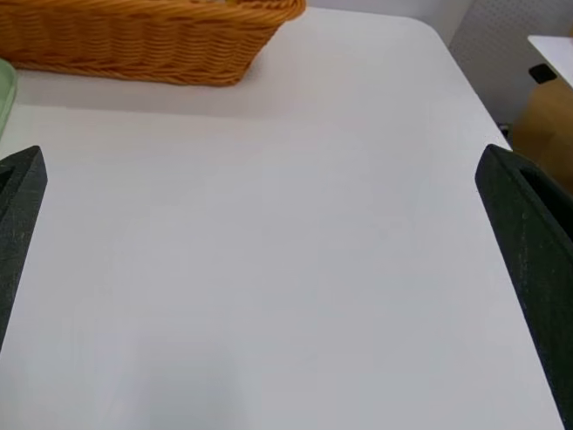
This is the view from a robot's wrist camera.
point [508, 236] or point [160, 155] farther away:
point [160, 155]
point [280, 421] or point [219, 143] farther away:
point [219, 143]
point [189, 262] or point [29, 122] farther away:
point [29, 122]
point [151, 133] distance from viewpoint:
41.7 centimetres
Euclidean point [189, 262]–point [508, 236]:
24.1 centimetres
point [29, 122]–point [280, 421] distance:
27.4 centimetres
